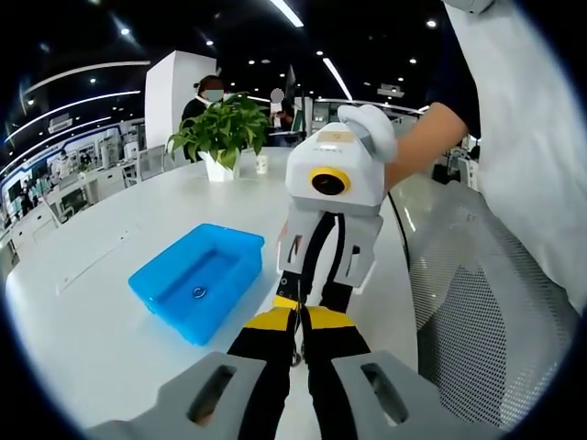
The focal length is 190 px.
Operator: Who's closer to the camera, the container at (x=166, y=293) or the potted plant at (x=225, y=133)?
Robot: The container.
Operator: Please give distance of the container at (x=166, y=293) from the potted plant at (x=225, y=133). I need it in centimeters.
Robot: 47.5 centimeters.
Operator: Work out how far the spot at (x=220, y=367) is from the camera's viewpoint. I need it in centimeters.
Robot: 4.8 centimeters.
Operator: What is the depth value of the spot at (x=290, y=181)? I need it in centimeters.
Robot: 14.2 centimeters.
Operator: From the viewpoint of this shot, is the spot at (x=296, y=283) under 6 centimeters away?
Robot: No.
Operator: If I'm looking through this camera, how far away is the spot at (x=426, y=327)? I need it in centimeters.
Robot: 18.4 centimeters.
